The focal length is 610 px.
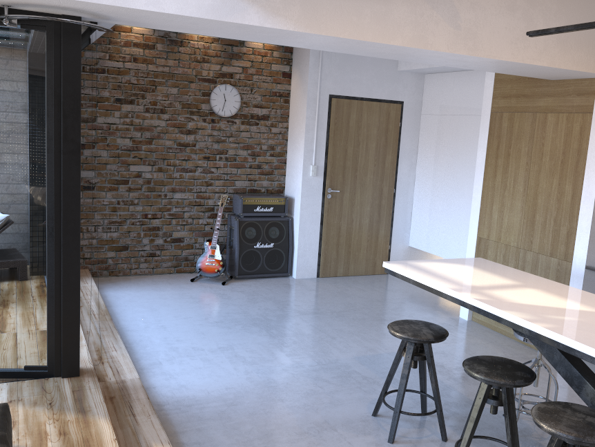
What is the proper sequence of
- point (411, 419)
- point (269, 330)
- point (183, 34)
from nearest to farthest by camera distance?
point (411, 419) → point (269, 330) → point (183, 34)

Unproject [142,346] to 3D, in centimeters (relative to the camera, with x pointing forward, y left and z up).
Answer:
(473, 119, -95)

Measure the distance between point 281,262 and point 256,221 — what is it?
58cm

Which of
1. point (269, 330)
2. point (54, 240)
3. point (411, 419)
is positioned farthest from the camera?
point (269, 330)

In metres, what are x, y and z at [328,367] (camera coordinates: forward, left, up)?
(4.54, -0.23, -1.07)

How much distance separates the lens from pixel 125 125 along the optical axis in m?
6.50

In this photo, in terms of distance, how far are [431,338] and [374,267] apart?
4.12 meters

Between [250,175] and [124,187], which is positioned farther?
[250,175]

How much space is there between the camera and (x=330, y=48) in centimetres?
394

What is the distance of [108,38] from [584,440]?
5676mm

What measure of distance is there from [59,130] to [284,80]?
13.4 feet

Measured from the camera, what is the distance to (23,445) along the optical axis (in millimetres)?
2861

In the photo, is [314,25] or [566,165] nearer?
[314,25]

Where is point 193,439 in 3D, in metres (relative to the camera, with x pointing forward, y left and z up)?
(3.40, 0.58, -1.20)

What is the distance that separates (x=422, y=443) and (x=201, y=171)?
4.29 meters

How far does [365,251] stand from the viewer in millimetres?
7442

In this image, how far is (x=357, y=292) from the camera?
21.9 ft

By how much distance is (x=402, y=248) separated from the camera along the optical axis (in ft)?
25.2

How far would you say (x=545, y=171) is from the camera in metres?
5.01

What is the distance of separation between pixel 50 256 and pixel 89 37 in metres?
1.26

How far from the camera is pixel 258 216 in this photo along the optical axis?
23.1ft

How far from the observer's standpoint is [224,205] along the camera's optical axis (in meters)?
6.97

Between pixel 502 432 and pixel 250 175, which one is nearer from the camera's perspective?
pixel 502 432
